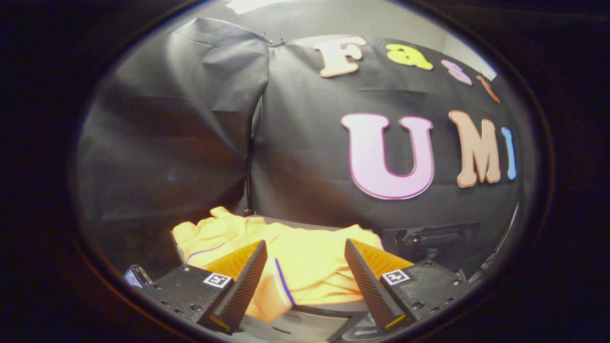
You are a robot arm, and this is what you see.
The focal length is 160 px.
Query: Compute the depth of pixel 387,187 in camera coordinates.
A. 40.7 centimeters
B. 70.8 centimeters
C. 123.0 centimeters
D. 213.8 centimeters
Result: A
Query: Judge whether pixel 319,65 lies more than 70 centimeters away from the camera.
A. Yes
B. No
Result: B
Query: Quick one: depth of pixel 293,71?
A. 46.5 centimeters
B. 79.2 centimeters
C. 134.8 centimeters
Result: A
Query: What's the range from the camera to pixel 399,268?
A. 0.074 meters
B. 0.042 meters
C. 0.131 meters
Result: A
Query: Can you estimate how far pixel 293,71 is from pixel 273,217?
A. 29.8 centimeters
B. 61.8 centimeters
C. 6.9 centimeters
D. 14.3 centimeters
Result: B
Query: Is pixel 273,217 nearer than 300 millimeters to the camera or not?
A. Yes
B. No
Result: B
